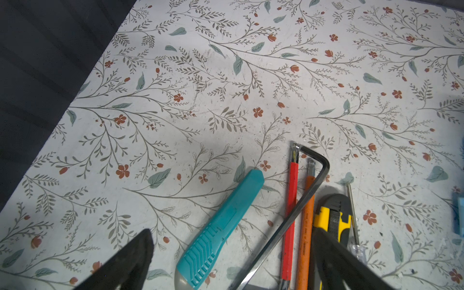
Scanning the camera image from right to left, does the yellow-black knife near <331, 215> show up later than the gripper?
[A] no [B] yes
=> A
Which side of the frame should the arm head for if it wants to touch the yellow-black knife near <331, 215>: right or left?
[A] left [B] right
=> B
